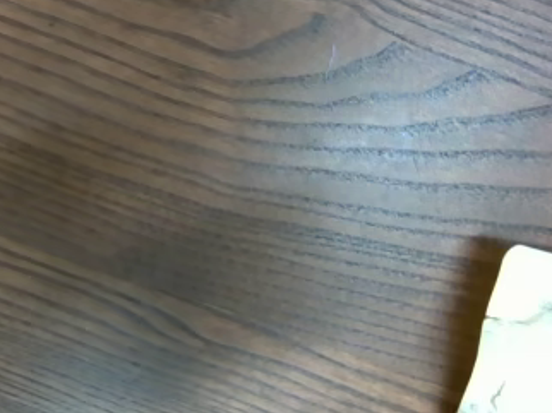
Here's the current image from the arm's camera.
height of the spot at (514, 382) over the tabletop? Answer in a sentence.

The spot at (514, 382) is 1.5 centimeters above the tabletop.

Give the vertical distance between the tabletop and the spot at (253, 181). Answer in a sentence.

Relative to the tabletop, the height of the spot at (253, 181) is 0.0 centimeters.

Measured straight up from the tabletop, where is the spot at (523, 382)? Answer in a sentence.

Relative to the tabletop, the height of the spot at (523, 382) is 1.6 centimeters.

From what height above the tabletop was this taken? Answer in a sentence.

The camera is 22.6 centimeters above the tabletop.

